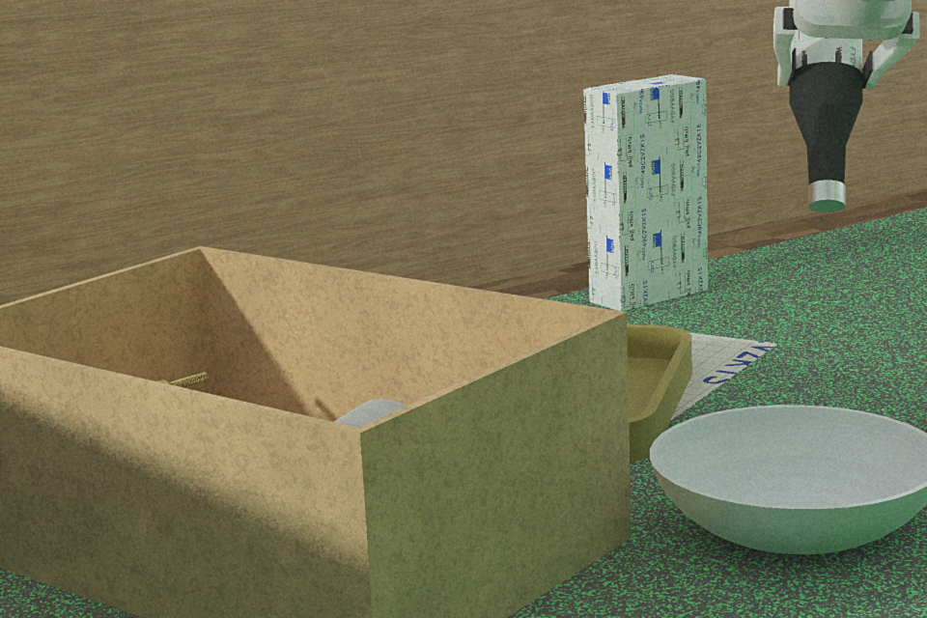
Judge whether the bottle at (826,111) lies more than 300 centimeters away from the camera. nope
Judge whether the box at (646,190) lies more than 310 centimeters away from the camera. nope
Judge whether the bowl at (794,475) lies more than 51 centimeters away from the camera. yep
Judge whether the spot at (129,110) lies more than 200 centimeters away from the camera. yep
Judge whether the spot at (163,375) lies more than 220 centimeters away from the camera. nope
